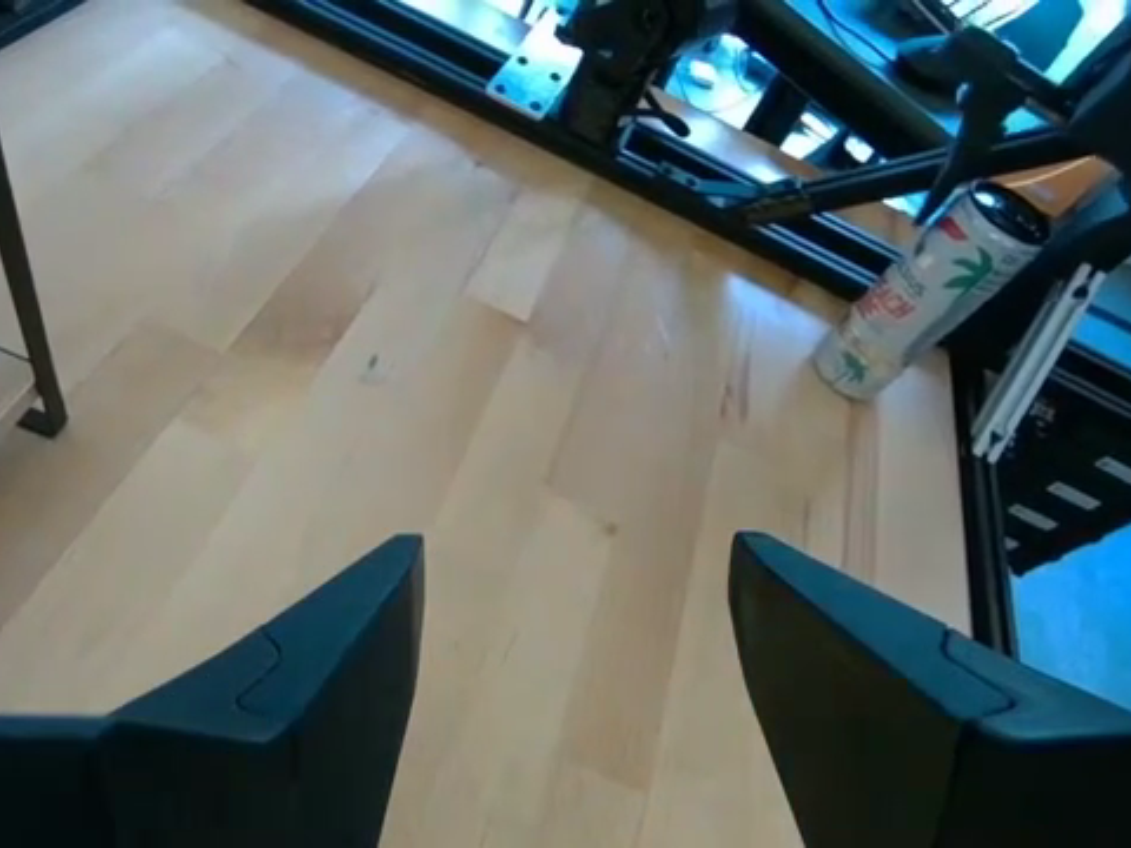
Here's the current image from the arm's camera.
Locate the tall white can and estimate the distance from the camera (millimetres). Answer: (908, 297), 485 mm
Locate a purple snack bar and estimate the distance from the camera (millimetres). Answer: not found
